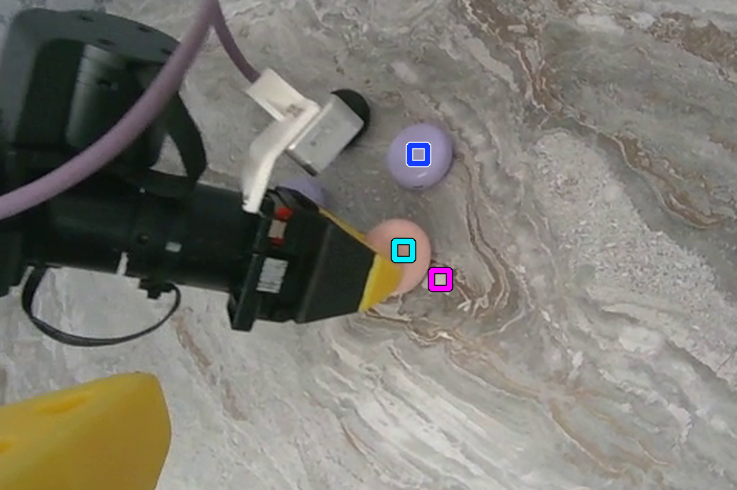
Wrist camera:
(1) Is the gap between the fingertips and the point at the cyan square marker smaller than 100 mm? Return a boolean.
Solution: false
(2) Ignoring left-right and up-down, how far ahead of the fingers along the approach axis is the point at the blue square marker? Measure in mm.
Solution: I'd say 322 mm.
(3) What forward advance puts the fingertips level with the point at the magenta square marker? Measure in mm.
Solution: Looks like 262 mm.
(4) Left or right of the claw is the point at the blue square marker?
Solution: left
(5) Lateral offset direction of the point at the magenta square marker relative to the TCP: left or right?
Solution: Left!
